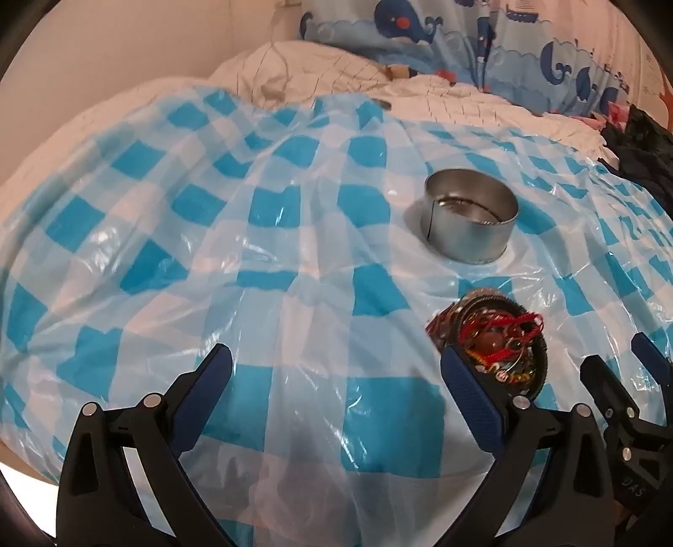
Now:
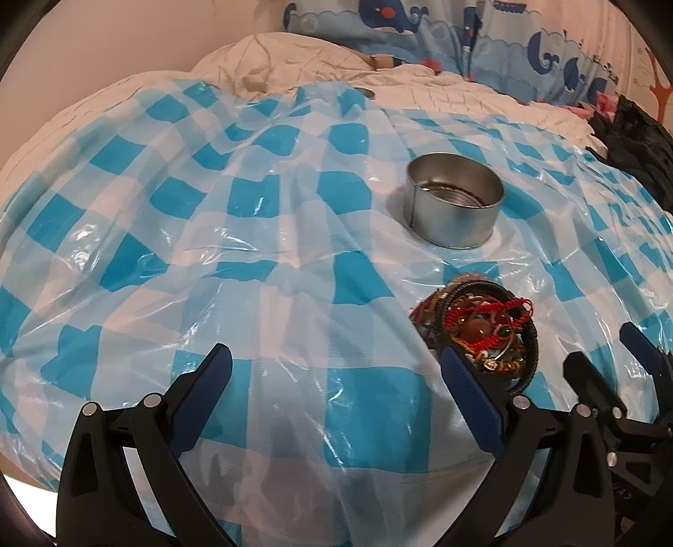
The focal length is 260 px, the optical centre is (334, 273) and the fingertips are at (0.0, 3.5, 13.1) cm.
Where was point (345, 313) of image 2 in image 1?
[364, 324]
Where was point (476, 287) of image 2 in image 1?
[490, 302]
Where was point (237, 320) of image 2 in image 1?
[259, 328]
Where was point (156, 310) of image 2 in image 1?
[178, 316]
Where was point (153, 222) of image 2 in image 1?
[175, 228]
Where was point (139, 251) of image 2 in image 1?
[160, 256]
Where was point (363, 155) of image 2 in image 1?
[381, 169]
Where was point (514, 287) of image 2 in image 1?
[526, 302]
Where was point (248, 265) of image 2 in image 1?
[269, 274]
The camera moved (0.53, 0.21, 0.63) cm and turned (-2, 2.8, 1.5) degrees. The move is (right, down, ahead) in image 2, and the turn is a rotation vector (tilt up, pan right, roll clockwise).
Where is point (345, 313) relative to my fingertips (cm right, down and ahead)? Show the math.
Same point in image 1: (364, 324)
Lens distortion: small
Corrected for the turn = (364, 324) rotated by (2, -2.8, -1.5) degrees = (352, 314)
Parallax in x = 352 - 345 = 7 px, too small to triangulate
Depth by eye ≈ 16.5 cm
Right of the camera = (x - centre x) · depth / focal length = (345 - 334) · 16.5 / 260 = 0.7 cm
Down from the camera = (y - centre y) · depth / focal length = (313 - 273) · 16.5 / 260 = 2.5 cm
From the fingertips = (right, down, depth) - fingertips = (0.7, 2.5, 16.5) - (0.0, 3.5, 13.1) = (0.7, -1.0, 3.4) cm
If I closed now, would that point be between the fingertips? no
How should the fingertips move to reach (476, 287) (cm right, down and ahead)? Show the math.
Same point in image 1: (490, 302)
Lens distortion: too large to triangulate
Depth by eye ≈ 15.2 cm
Right of the camera ≈ 9.3 cm
Down from the camera ≈ 0.9 cm
From the fingertips = (right, down, depth) - fingertips = (9.3, 0.9, 15.2) - (0.0, 3.5, 13.1) = (9.3, -2.6, 2.1) cm
If I closed now, would that point be between the fingertips? no
